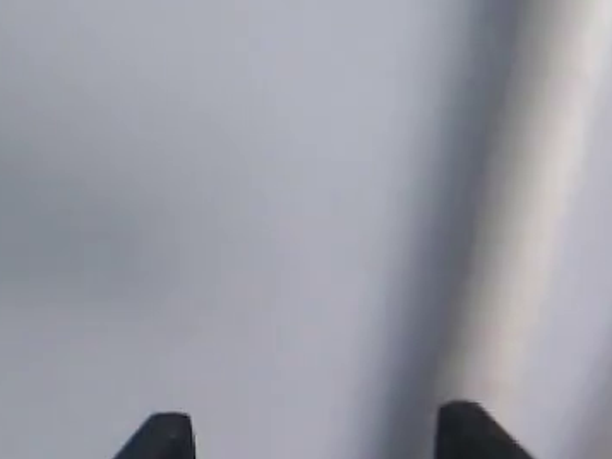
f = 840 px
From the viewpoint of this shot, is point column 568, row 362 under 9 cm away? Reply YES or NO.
NO
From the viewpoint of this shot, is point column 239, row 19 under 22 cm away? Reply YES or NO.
YES
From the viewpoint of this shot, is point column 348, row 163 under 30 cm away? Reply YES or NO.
YES
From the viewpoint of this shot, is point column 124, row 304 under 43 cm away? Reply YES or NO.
YES
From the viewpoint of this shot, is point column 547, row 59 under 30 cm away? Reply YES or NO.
YES
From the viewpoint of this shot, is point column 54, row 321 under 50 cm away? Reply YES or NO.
YES
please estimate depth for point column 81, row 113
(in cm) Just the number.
17.4
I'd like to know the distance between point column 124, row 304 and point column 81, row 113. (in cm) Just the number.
4.3
